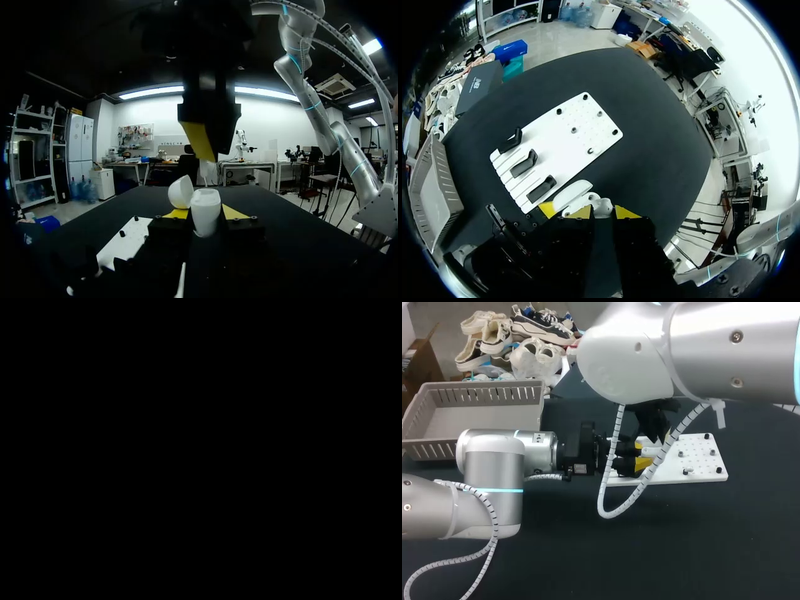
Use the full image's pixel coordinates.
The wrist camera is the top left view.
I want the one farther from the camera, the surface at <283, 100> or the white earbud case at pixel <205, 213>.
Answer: surface at <283, 100>
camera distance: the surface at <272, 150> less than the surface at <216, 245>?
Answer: no
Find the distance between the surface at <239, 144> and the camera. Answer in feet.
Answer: 9.0
